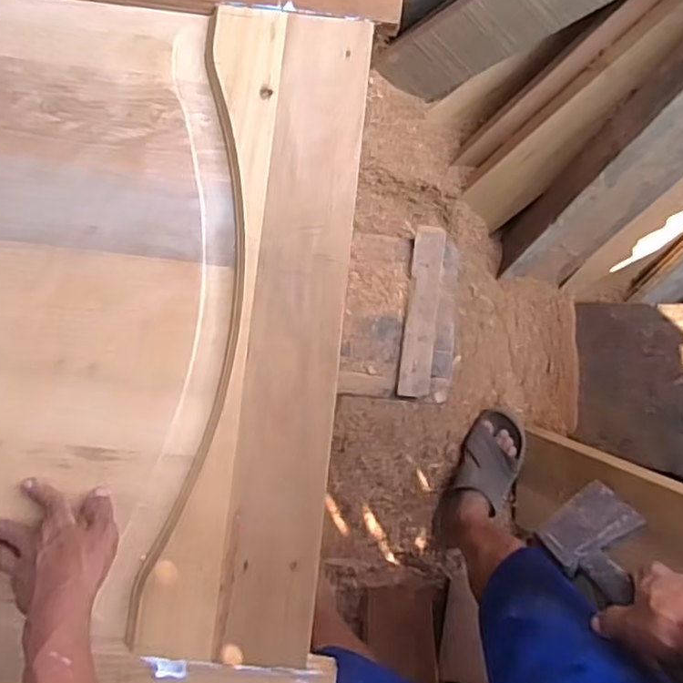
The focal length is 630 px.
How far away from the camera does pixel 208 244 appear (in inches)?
27.98

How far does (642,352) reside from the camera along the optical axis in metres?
1.076

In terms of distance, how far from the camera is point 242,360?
70.8 centimetres

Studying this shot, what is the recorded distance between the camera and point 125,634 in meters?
0.719

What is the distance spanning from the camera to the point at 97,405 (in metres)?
0.721

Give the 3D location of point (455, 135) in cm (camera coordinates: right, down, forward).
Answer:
(20.2, -36.6, 106.6)

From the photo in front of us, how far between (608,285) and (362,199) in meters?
0.500

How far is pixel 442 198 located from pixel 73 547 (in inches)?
31.18

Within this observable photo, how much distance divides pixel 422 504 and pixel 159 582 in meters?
0.668

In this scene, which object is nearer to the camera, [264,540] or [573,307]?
[264,540]

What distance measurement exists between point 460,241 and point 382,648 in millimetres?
767

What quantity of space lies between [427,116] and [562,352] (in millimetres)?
521

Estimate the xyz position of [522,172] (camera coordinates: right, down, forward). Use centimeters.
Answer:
(30.9, -28.9, 103.0)

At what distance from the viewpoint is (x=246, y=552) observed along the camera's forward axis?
71.0 cm

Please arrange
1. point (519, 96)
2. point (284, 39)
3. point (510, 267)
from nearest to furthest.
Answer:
point (284, 39) → point (519, 96) → point (510, 267)

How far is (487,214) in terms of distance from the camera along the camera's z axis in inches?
44.29

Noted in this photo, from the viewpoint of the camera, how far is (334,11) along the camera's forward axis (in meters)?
0.680

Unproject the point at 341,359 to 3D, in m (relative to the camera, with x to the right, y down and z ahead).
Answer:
(0.002, 0.017, 0.736)

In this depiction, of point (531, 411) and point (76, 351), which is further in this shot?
point (531, 411)

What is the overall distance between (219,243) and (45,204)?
19.6cm

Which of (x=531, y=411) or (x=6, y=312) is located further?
(x=531, y=411)

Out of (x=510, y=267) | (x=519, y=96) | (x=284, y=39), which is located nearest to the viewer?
(x=284, y=39)

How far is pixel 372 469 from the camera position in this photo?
128.7 cm
